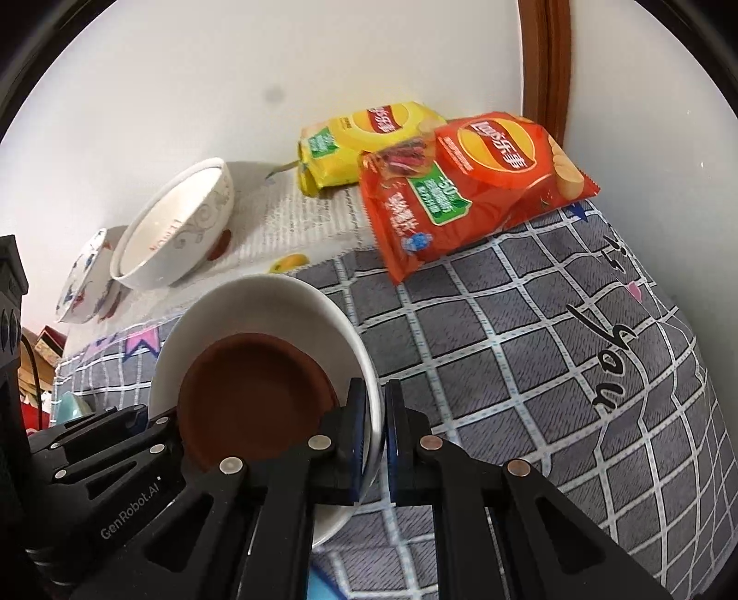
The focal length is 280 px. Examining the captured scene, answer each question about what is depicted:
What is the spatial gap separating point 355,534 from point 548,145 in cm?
30.3

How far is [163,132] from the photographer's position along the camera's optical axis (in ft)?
0.82

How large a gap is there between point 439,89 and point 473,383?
15.21 inches

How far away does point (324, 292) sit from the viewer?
0.21 m

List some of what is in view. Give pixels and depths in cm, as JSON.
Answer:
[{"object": "brown dish", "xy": [253, 396], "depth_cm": 11.3}]

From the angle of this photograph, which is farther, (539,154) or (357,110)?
(357,110)

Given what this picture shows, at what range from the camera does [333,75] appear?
0.870 feet

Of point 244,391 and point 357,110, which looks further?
point 357,110

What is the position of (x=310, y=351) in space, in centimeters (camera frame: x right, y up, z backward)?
(-3.1, -1.8, -13.4)

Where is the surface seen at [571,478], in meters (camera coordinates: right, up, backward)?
(0.116, -0.096, -0.116)

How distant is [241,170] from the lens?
1.130ft

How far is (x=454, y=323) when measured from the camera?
0.593 feet

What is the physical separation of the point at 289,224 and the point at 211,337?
177 mm

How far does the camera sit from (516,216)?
188 millimetres

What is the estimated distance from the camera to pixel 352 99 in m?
0.30

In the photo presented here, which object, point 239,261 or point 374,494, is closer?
point 374,494

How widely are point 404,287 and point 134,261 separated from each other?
0.35 m

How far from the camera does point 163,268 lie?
0.746ft
